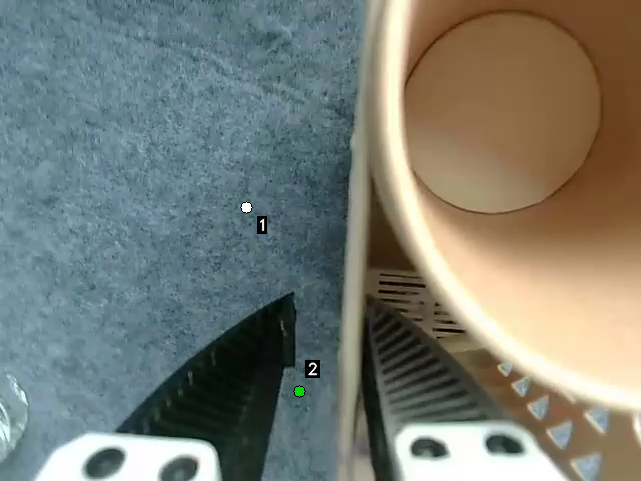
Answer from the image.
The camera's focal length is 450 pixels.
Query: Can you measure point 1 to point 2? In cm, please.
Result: 11.0cm
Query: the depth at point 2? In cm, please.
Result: I'd say 26.1cm.
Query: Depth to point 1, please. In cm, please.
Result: 23.4cm or so.
